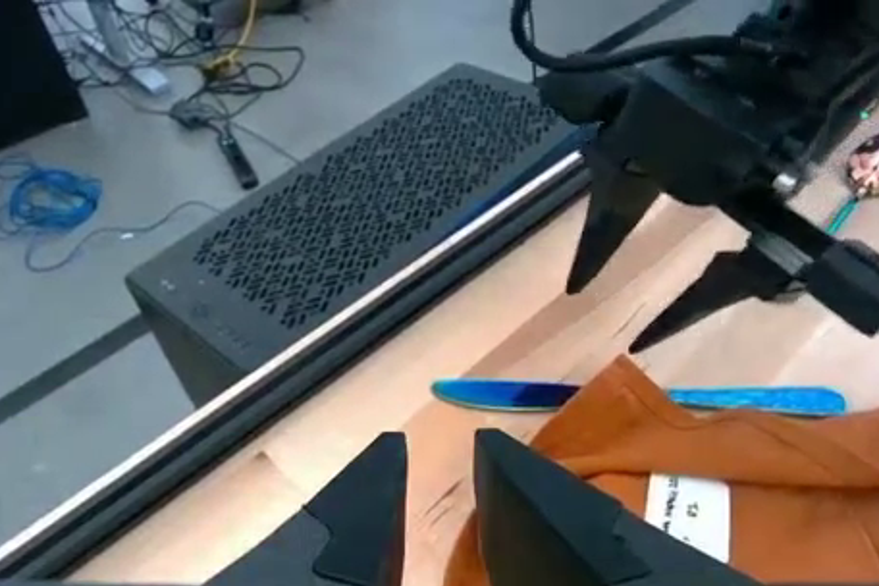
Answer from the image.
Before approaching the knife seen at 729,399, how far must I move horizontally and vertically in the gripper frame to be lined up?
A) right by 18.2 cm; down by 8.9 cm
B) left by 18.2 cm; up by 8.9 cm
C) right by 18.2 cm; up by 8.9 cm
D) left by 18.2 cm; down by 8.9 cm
A
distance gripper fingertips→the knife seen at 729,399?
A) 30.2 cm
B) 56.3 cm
A
